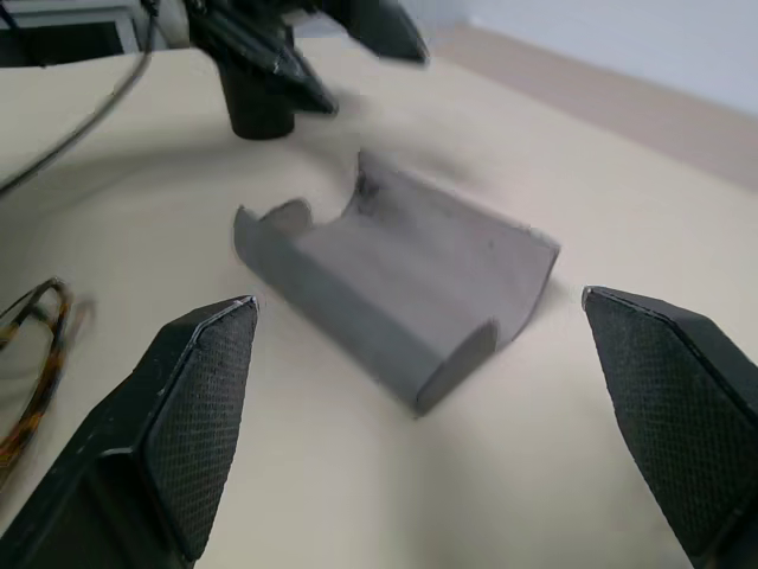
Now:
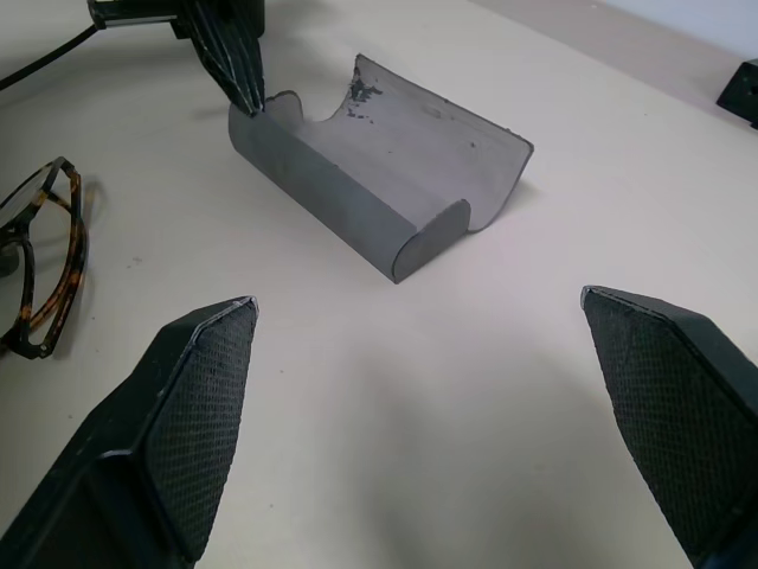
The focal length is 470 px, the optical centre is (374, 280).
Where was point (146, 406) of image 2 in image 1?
on the gripper
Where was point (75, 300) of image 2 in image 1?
[29, 448]
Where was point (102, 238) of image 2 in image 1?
[77, 368]
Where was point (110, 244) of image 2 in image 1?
[84, 376]
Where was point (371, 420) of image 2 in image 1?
out of view
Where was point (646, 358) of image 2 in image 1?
on the gripper
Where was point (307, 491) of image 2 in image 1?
out of view
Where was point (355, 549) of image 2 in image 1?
out of view
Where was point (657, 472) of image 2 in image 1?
on the gripper
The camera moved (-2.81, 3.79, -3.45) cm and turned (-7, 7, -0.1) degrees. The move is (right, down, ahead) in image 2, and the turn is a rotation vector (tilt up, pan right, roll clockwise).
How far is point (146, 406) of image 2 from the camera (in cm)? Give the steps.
Match in image 1: it moves with the camera, so can't triangulate
Estimated depth ≈ 6.0 cm
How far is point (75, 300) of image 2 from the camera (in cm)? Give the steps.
Match in image 1: (29, 448)
Lens distortion: small
Without the rotation = (29, 448) rotated by (7, -7, 0.1) degrees = (-53, 399)
Disparity in x = -53 - 75 = -128 px
Pixels from centre = -53 - 374 = -427 px
Depth = (focal length * move right - pixels from centre * move ahead) / disparity = (470 * (-2.81) - (-427) * (-3.45)) / (-128) = (-1320.7 - 1473.15) / (-128) = -2793.85 / (-128) = 21.8 cm
